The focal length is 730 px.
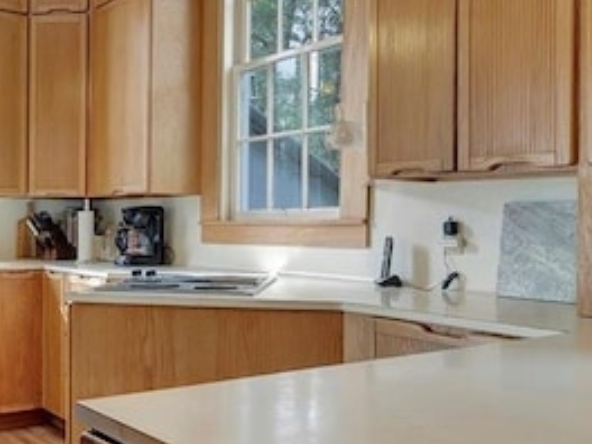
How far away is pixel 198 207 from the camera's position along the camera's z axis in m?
4.02

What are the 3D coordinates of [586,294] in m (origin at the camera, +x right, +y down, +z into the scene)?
(0.80, 0.21, 2.30)

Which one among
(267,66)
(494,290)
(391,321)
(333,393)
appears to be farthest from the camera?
(267,66)

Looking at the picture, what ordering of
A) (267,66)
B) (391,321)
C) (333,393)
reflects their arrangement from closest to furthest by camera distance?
(333,393)
(391,321)
(267,66)

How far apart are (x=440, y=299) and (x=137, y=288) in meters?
1.07

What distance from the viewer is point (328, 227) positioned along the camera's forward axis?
10.9 feet

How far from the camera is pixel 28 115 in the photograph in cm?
413

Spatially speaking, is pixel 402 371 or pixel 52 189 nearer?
pixel 402 371

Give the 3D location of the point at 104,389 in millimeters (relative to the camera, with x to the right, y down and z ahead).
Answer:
(-697, 608, 2571)

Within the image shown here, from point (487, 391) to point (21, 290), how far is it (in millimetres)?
3188

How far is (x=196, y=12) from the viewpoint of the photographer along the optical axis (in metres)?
3.92

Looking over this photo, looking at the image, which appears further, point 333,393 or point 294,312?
point 294,312

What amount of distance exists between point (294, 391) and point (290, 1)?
2.85 metres

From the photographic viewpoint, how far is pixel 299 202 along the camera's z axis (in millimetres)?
3584

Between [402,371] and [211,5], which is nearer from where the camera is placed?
[402,371]

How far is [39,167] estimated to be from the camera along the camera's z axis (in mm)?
4130

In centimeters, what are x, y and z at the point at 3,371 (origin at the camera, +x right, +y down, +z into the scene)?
(-158, 81, 372)

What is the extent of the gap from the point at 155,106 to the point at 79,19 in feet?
2.92

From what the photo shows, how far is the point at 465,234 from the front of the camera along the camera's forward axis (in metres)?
2.90

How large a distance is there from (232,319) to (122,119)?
1.81m

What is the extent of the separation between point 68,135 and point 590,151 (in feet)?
9.57

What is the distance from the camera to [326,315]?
2.52 metres

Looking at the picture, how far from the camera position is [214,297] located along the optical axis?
101 inches
